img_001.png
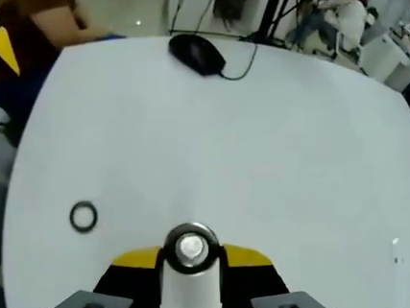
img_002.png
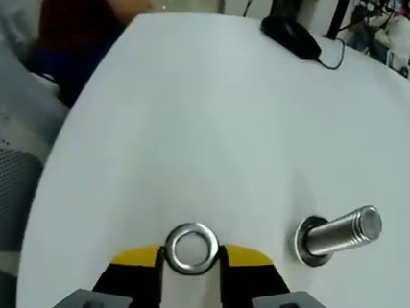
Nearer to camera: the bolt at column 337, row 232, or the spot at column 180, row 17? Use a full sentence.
Looking at the bolt at column 337, row 232 and the spot at column 180, row 17, what sits nearer the lens is the bolt at column 337, row 232.

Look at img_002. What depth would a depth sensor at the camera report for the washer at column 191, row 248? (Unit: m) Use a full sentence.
Looking through the camera, the washer at column 191, row 248 is about 0.124m away.

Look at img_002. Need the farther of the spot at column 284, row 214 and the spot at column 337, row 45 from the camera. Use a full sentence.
Comparing the spot at column 284, row 214 with the spot at column 337, row 45, the object at greater depth is the spot at column 337, row 45.

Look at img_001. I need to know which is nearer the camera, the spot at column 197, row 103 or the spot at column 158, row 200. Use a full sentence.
Between the spot at column 197, row 103 and the spot at column 158, row 200, the one more in the foreground is the spot at column 158, row 200.

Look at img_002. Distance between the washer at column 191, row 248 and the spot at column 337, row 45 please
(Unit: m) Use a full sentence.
From the washer at column 191, row 248 to the spot at column 337, row 45 it is 0.441m.

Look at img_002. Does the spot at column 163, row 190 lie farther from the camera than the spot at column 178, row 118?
No.

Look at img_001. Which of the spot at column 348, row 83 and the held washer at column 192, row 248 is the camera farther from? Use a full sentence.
Comparing how far the spot at column 348, row 83 and the held washer at column 192, row 248 are from the camera, the farther is the spot at column 348, row 83.

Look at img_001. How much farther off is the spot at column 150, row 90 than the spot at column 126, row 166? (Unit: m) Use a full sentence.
How much farther the spot at column 150, row 90 is than the spot at column 126, row 166 from the camera: 0.060m.

